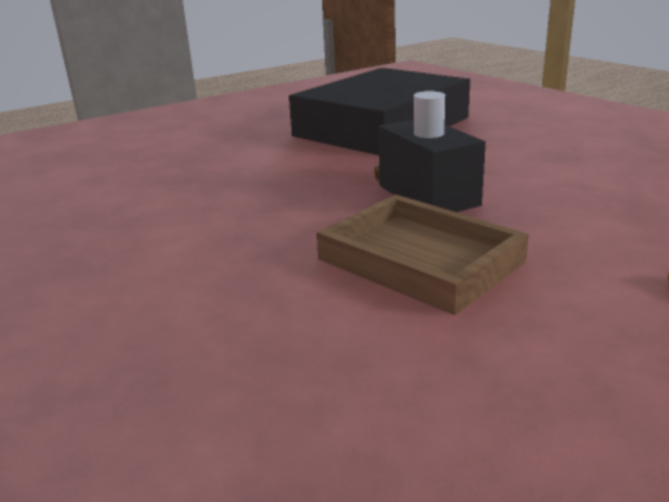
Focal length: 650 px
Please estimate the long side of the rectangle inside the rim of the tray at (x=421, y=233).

approximately 8.7 centimeters

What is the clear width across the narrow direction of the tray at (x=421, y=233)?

approximately 6.3 centimeters

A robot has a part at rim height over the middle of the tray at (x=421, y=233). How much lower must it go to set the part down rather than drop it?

approximately 1.2 centimeters

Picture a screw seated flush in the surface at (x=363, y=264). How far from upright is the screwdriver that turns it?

approximately 90°

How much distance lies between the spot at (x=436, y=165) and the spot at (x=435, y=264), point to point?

approximately 8.5 centimeters

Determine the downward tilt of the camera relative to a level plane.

approximately 27°

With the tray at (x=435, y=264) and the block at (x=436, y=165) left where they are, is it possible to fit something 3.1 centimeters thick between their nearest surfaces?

no

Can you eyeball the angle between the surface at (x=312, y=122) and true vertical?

approximately 0°

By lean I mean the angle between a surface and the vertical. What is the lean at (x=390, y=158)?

approximately 0°

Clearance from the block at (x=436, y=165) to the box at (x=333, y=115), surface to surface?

approximately 5.7 centimeters

